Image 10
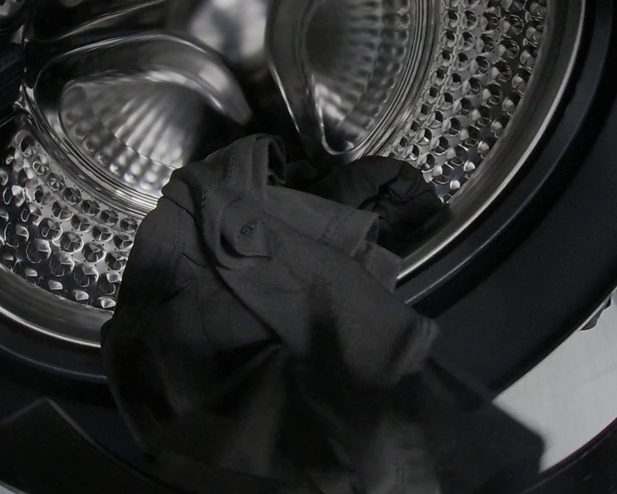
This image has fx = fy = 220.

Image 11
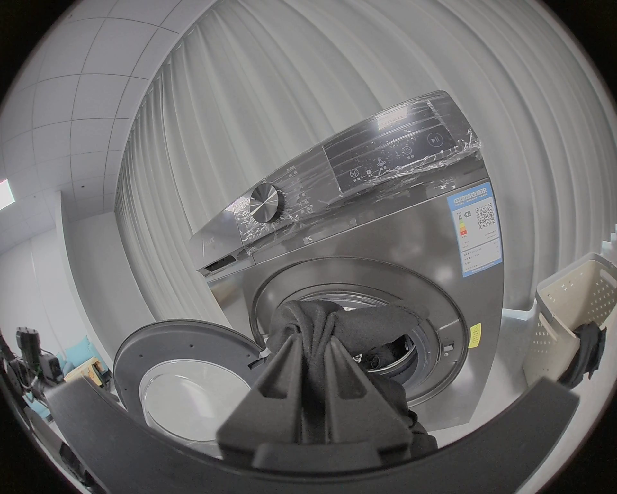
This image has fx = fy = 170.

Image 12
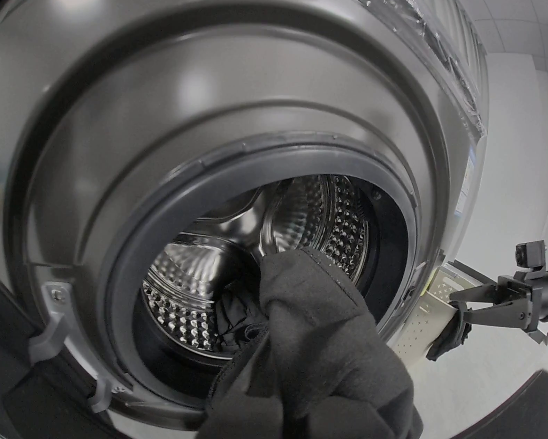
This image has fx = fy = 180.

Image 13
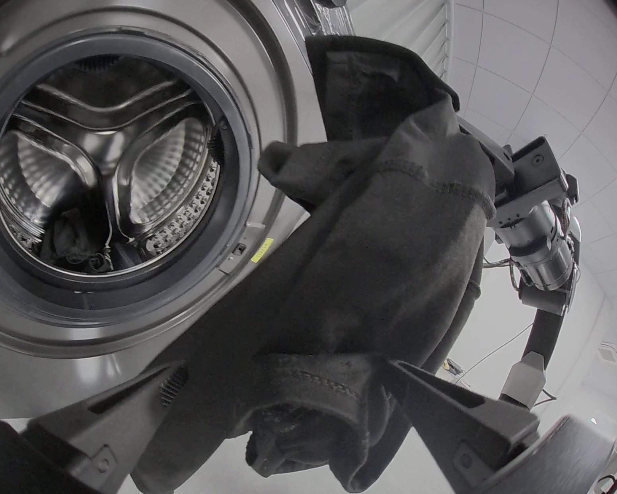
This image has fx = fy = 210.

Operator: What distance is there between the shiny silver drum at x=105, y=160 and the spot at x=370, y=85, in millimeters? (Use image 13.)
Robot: around 479 mm
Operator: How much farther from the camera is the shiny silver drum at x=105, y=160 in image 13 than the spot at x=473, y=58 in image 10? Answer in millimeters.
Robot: 130 mm
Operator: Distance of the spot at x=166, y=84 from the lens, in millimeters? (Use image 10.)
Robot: around 170 mm
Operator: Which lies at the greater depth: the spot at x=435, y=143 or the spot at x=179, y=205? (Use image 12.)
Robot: the spot at x=435, y=143
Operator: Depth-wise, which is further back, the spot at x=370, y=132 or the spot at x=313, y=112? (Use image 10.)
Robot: the spot at x=370, y=132
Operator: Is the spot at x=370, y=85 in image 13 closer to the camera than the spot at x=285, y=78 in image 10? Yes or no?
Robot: yes
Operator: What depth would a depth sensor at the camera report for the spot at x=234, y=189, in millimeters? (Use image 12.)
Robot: around 82 mm
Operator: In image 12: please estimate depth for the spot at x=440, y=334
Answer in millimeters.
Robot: around 362 mm
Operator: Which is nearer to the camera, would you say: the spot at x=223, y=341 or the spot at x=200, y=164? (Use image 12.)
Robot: the spot at x=200, y=164
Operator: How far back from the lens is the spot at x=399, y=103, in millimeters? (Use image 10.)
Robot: around 255 mm
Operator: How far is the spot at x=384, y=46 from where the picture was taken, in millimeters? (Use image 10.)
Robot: around 210 mm
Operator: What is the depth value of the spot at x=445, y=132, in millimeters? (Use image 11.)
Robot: around 135 mm
